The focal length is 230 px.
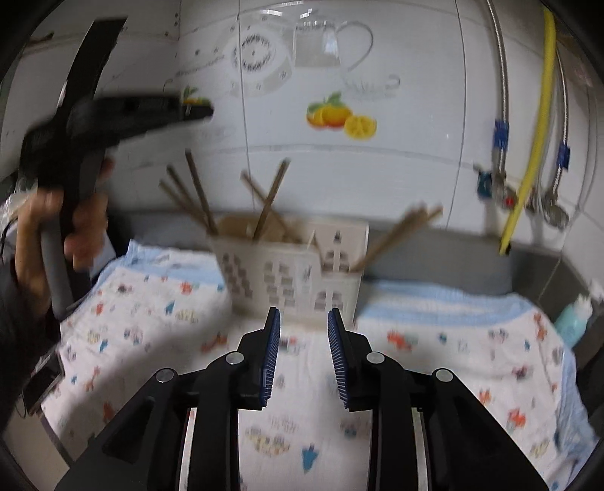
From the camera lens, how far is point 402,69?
21.3 centimetres

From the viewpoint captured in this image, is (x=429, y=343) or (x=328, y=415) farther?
(x=429, y=343)

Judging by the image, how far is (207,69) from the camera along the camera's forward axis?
0.868 ft

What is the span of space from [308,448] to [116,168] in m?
0.689

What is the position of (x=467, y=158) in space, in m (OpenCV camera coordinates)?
(0.247, -0.146, 0.255)

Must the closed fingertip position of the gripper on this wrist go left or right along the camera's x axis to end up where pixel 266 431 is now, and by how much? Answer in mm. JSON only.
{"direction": "left", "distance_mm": 40}

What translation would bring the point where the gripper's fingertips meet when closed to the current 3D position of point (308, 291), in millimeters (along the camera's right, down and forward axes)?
(8, 5, 149)

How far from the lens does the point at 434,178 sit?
29.2 centimetres

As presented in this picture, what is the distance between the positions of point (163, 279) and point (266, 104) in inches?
15.25

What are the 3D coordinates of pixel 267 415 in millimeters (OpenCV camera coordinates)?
(-38, 181, 219)

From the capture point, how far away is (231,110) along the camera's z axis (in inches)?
12.02

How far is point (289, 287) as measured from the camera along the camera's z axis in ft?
0.923

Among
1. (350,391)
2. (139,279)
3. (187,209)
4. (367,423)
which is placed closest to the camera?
(350,391)

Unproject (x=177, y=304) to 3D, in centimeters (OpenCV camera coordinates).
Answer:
(-22.2, 8.5, 36.8)

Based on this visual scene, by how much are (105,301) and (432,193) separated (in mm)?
657

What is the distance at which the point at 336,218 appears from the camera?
373 millimetres

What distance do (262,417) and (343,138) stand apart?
375 millimetres

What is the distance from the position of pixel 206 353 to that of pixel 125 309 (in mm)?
222

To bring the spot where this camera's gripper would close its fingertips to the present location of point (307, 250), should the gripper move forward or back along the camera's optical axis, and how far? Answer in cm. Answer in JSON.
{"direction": "forward", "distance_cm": 11.1}

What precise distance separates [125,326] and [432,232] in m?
0.552

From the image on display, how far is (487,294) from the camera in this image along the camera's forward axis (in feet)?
1.126

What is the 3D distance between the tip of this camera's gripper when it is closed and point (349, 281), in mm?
141

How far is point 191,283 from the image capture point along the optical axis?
41.3 cm

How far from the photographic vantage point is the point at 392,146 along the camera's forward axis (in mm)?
284

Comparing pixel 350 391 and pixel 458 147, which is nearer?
pixel 350 391

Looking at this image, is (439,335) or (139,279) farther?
(139,279)

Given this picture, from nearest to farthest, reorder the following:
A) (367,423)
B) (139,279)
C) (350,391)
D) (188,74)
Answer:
(350,391), (367,423), (188,74), (139,279)
